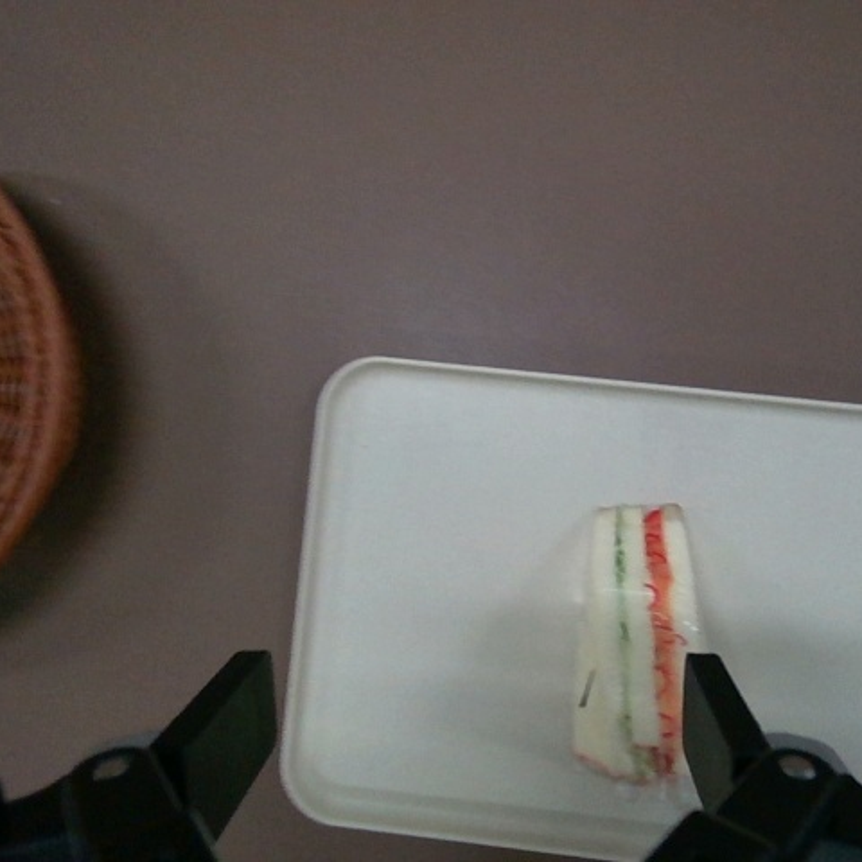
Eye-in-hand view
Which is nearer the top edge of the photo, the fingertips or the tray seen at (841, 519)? the tray seen at (841, 519)
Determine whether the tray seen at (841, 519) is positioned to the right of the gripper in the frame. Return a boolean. true
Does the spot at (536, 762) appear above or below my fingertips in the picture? below
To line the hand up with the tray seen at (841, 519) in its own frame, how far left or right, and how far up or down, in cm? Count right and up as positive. (18.5, -3.0)
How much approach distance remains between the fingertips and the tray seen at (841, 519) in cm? 22.4
